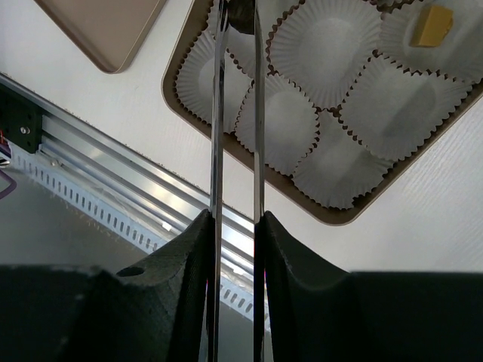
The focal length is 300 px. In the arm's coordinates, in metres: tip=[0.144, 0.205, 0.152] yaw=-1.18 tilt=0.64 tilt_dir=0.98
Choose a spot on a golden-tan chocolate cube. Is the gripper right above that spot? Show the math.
Golden-tan chocolate cube: at (432, 26)
Spot straight below the gripper: (289, 160)
Offset right in the image ≈ 0.085 m
Offset up in the image ≈ 0.097 m
Image right, in the arm's axes = (cos(yaw), sin(yaw)) = (cos(-1.18), sin(-1.18)) = (0.381, -0.925)
Image up, in the arm's axes = (-sin(yaw), cos(yaw)) = (0.925, 0.381)
Move = offset right · image right + offset up · image up = 0.085 · (0.381, -0.925) + 0.097 · (0.925, 0.381) = (0.122, -0.042) m
Goal = tip + move = (0.144, 0.205) + (0.122, -0.042) = (0.266, 0.163) m
Length of the move = √(0.122² + (-0.042)²) = 0.129 m
Lined up (within 0.02 m)? 0.129 ≥ 0.02, so no
